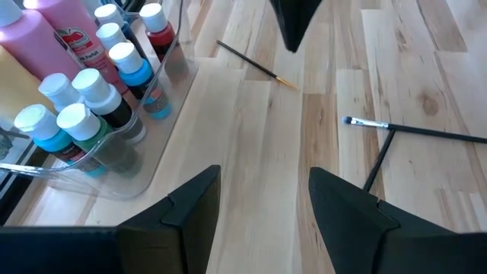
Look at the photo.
In the image, going from the tall pink bottle near (31, 40) to the yellow bottle near (20, 95), is the direction up or down?
Answer:
down
Locate the thin dark paintbrush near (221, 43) first; is the tall pink bottle near (31, 40) on its left or right side in the image?
Answer:
left
Which way, left or right, should the thin dark paintbrush be dragged across the image to reach the yellow bottle near (20, 95)?
Answer:
left
To head to the thin dark paintbrush, should the yellow bottle near (20, 95) move down or up in the image?
Answer:
up
If the robot picked up the tall pink bottle near (31, 40) and set it down at the thin dark paintbrush, would the object move farther from the camera or closer to the camera?
Answer:
farther
The thin dark paintbrush doesn't move, so does the yellow bottle near (20, 95) have to travel farther from the camera or closer to the camera to get to it?
Answer:
farther
